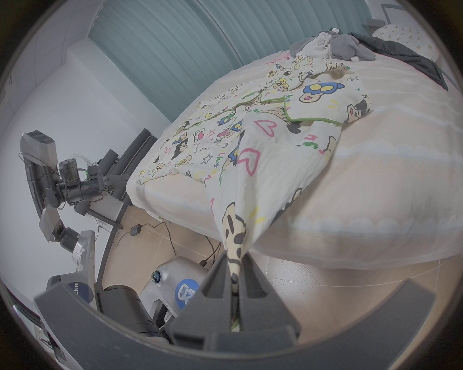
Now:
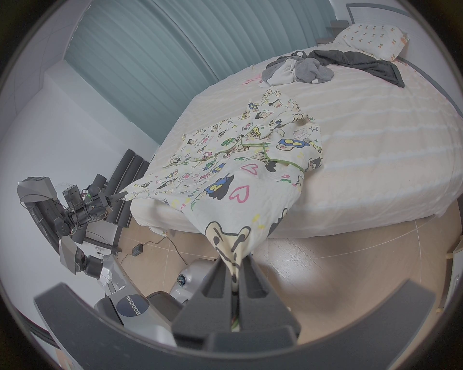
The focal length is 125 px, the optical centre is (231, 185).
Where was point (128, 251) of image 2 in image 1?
[128, 230]
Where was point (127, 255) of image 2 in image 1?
[126, 234]
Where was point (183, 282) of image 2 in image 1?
[157, 280]
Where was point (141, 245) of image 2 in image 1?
[139, 226]
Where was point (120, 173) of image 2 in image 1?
[132, 151]
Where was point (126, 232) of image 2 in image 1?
[130, 210]
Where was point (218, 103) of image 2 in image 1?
[236, 80]
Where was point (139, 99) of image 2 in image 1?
[160, 79]
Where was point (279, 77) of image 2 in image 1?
[311, 50]
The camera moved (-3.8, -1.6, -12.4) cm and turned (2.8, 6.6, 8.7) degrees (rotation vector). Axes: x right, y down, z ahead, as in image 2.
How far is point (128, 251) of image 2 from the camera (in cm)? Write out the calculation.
Match in image 1: (128, 230)
Lens distortion: too large to triangulate
Depth by eye ≈ 120.6 cm
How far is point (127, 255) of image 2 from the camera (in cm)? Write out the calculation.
Match in image 1: (126, 234)
Lens distortion: too large to triangulate
Depth by eye ≈ 117.7 cm
